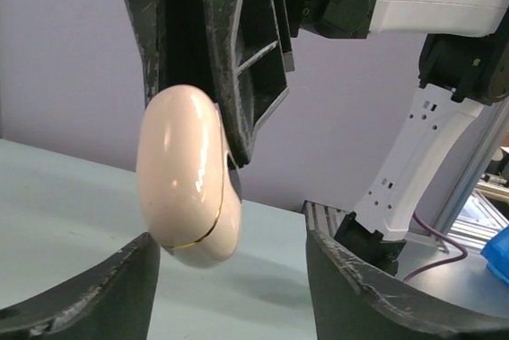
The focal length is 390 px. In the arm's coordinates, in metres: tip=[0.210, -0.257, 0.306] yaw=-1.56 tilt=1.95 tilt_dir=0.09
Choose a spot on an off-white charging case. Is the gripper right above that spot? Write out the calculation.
Off-white charging case: pixel (188, 195)
Where the gripper would land: (231, 240)
Offset right in the picture ≈ -0.017 m
Offset up in the picture ≈ -0.037 m, ignoring height (the point only appears above the landing spot because of the viewpoint)
Picture right, in the arm's axes = (cos(yaw), sin(yaw)) = (cos(-1.56), sin(-1.56)) = (0.011, -1.000)
Picture up, in the arm's axes = (-sin(yaw), cos(yaw)) = (1.000, 0.011)
Move = offset right × picture right + offset up × picture up = -0.017 × (0.011, -1.000) + (-0.037) × (1.000, 0.011) = (-0.037, 0.017) m
Target = tip + move = (0.210, -0.257) + (-0.037, 0.017) = (0.173, -0.240) m
Length of the move = √((-0.037)² + 0.017²) = 0.041 m
Lined up (within 0.02 m)? 0.041 ≥ 0.02, so no
